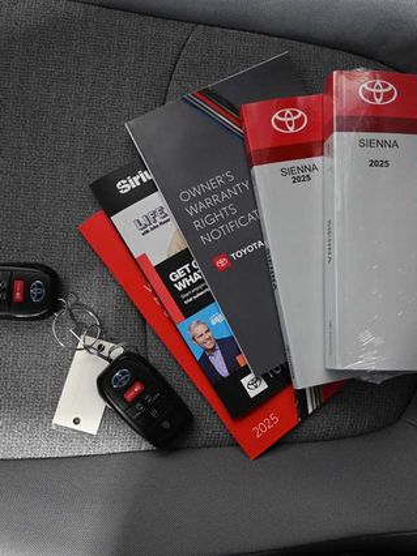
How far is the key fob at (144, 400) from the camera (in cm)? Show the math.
Edge pixels: (109, 360), (184, 435)
Physical span ≈ 7.7 cm
Apparent span = √((184 - 109)² + (435 - 360)²) = 106 px
Focal length ≈ 560 px
Distance = focal length × physical span / apparent span = 560 × 7.7 / 106 = 40.7 cm
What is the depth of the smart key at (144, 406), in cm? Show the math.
Edge pixels: (109, 361), (184, 435)
Physical span ≈ 7.7 cm
Apparent span = √((184 - 109)² + (435 - 361)²) = 105 px
Distance = focal length × physical span / apparent span = 560 × 7.7 / 105 = 41.1 cm
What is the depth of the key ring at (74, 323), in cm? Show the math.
Edge pixels: (74, 294), (74, 350)
Physical span ≈ 4.1 cm
Apparent span = 350 - 294 = 56 px
Distance = focal length × physical span / apparent span = 560 × 4.1 / 56 = 41.0 cm
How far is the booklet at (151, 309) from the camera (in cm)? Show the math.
Edge pixels: (99, 210), (275, 443)
Physical span ≈ 22.1 cm
Apparent span = √((275 - 99)² + (443 - 210)²) = 292 px
Distance = focal length × physical span / apparent span = 560 × 22.1 / 292 = 42.4 cm
